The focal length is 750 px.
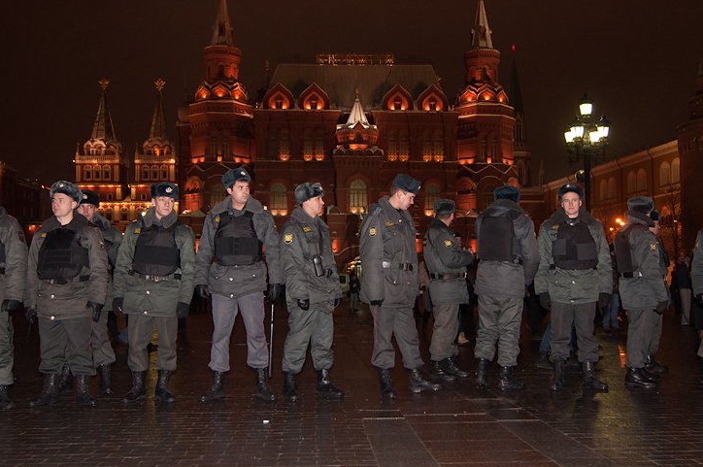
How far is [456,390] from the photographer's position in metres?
8.29

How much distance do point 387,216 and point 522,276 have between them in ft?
5.44

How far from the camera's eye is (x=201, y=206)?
6509 centimetres

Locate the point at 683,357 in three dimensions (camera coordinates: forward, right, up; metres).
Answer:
(11.18, 4.98, -1.87)

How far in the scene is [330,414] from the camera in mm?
6991

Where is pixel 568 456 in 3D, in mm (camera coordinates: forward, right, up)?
(5405, 1572, -1618)

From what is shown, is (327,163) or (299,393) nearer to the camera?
(299,393)

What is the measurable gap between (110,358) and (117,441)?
297 centimetres

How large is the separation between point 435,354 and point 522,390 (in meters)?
1.28

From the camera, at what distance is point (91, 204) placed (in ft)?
35.2

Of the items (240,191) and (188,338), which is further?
(188,338)

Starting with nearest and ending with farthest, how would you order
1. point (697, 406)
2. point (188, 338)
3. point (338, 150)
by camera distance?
point (697, 406)
point (188, 338)
point (338, 150)

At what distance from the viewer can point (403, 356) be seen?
829 cm

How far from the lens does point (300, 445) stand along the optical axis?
19.1 feet

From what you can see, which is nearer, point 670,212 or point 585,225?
point 585,225

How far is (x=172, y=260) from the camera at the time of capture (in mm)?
7878

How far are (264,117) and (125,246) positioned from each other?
201 ft

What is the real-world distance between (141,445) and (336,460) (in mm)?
1620

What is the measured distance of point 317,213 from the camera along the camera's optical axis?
8367mm

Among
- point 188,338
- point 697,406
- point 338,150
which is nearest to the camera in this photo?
point 697,406

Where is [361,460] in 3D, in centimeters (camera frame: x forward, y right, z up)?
(531, 7, -161)

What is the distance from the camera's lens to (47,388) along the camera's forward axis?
7.62 meters

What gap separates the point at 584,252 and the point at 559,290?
0.50m
